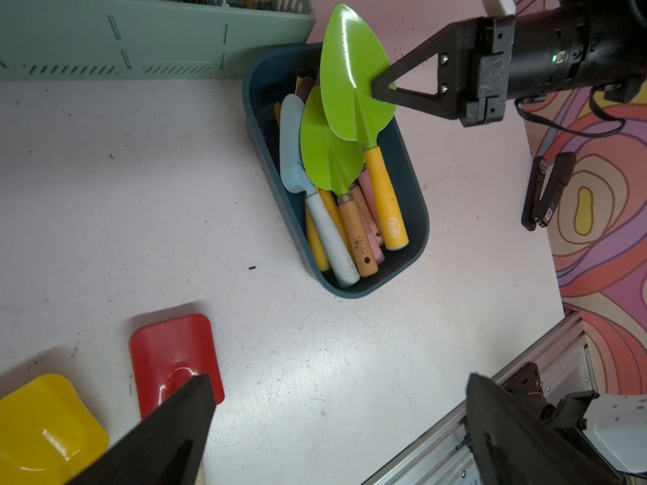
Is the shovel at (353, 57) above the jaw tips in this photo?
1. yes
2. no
1
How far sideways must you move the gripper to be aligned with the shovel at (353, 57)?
Right by 0.6 inches
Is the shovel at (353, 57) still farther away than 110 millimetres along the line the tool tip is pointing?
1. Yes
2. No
1
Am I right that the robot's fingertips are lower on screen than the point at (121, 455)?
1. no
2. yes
1
